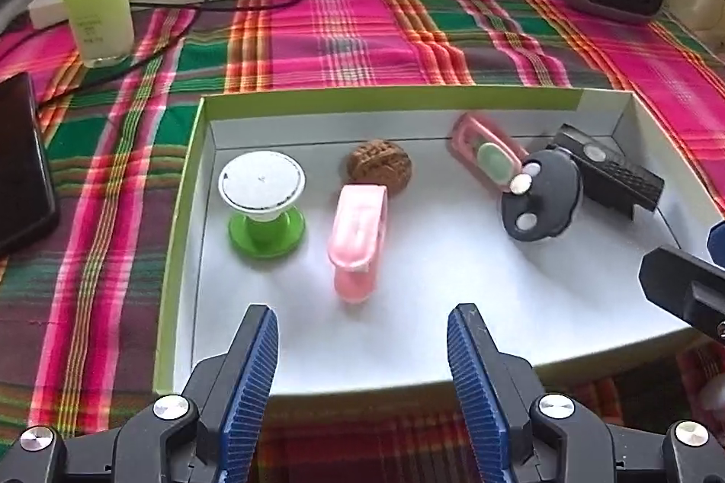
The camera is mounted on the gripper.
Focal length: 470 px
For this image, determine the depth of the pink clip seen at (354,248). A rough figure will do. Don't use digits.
seventeen centimetres

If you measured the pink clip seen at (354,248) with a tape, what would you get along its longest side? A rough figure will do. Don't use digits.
five centimetres

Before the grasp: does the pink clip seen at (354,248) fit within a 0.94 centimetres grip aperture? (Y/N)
N

